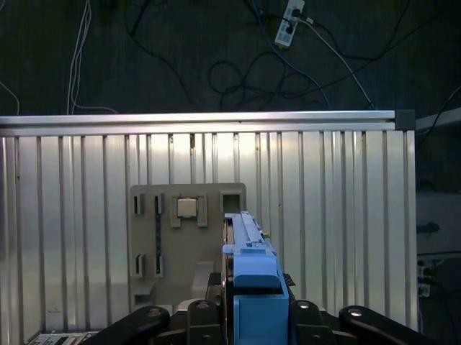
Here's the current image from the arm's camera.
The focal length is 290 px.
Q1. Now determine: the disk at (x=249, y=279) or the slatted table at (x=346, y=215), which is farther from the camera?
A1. the slatted table

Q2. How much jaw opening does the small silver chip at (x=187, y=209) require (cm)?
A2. 3.3 cm

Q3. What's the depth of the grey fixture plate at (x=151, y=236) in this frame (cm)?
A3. 51.3 cm

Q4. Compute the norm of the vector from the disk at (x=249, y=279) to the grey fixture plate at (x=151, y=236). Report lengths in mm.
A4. 432 mm

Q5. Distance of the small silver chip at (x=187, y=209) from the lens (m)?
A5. 0.502 m

